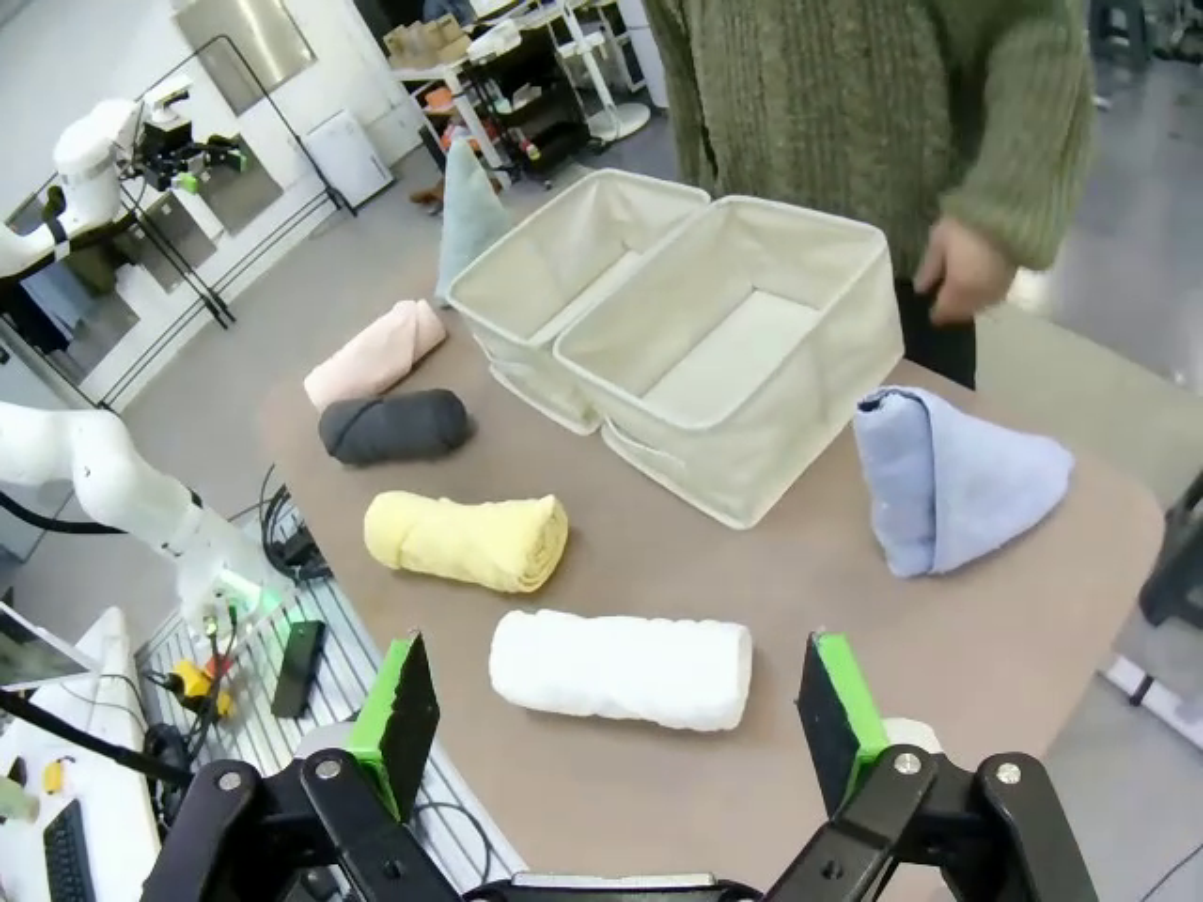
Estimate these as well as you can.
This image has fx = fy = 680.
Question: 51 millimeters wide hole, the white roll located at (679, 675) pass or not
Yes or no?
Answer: No.

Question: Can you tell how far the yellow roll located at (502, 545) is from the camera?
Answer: Around 608 millimeters.

